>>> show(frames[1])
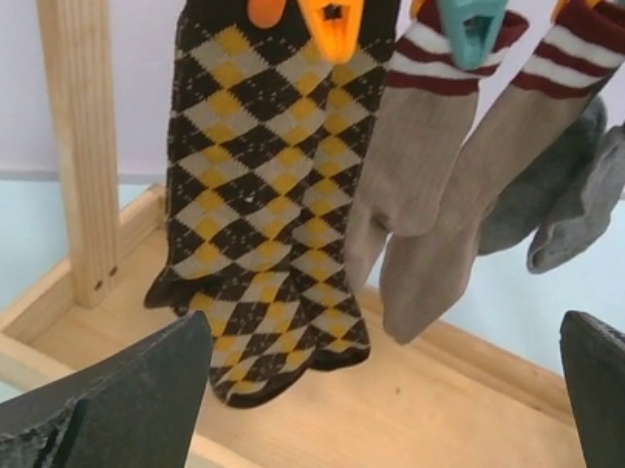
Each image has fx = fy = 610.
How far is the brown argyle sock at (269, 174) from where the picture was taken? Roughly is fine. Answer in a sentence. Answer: The z-distance from the camera to the brown argyle sock at (269, 174) is 31 cm.
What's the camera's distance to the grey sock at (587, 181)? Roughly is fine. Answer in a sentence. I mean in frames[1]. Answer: The grey sock at (587, 181) appears at a camera distance of 40 cm.
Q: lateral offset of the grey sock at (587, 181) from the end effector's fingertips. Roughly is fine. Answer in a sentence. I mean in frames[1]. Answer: The arm's lateral step to align the jaws with the grey sock at (587, 181) is 13 cm to the right.
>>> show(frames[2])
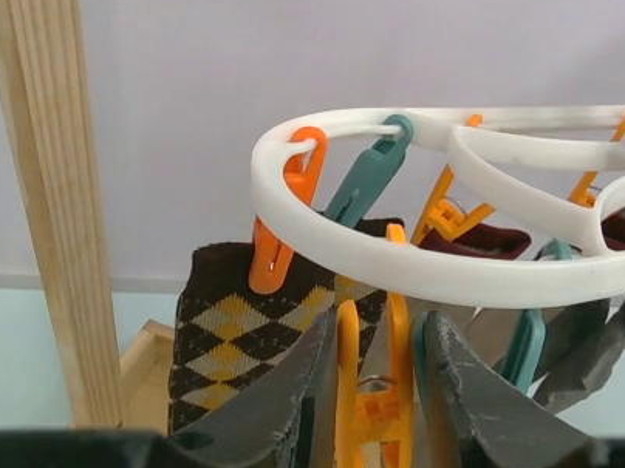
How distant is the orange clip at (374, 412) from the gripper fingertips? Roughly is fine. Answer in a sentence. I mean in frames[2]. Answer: Measured from the fingertips, the orange clip at (374, 412) is 2 cm away.
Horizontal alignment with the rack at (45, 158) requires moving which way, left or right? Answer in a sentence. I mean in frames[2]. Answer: Horizontally, the rack at (45, 158) is offset from the gripper to the left.
